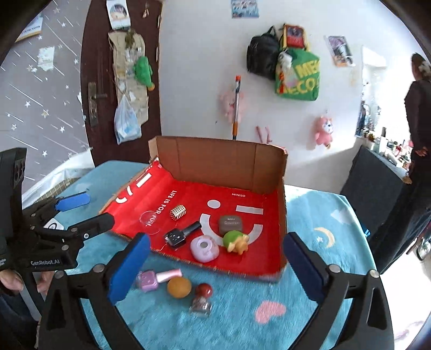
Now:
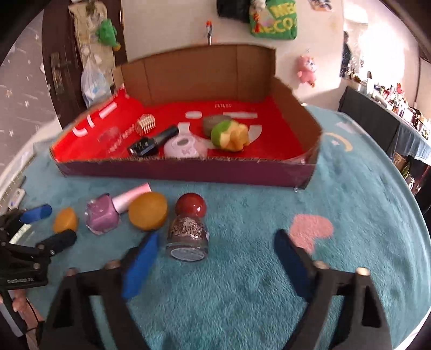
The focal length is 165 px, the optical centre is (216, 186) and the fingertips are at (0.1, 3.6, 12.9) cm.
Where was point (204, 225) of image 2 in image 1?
[210, 301]
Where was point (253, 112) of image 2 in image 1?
[260, 208]
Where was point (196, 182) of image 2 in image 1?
[209, 271]
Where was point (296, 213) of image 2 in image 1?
[264, 299]
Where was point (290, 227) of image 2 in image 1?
[258, 308]
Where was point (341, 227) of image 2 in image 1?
[291, 311]
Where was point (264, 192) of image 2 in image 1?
[248, 284]
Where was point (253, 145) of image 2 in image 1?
[252, 247]
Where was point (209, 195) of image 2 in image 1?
[215, 282]
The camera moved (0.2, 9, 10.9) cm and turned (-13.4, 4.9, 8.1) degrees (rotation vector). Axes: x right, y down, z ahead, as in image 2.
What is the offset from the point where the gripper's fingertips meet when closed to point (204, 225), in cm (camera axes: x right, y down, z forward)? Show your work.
Match in image 1: (210, 301)
Lens distortion: too large to triangulate
Estimated depth ≈ 12.1 cm
Right of the camera = (x - centre x) * depth / focal length = (204 - 216) * 12.1 / 165 = -0.9 cm
Down from the camera = (y - centre y) * depth / focal length = (225 - 186) * 12.1 / 165 = 2.9 cm
Offset = (right, down, depth) - fingertips = (-0.9, 2.9, 12.1) - (0.1, 3.6, 12.9) = (-1.0, -0.7, -0.8) cm
Between the fingers? yes
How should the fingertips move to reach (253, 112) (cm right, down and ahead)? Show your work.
Match in image 1: (260, 208)
Lens distortion: too large to triangulate
Estimated depth ≈ 29.8 cm
Right of the camera ≈ 7.3 cm
Down from the camera ≈ -14.7 cm
Offset = (right, down, depth) - fingertips = (7.3, -14.7, 29.8) - (0.1, 3.6, 12.9) = (7.2, -18.3, 16.9) cm
Between the fingers? no
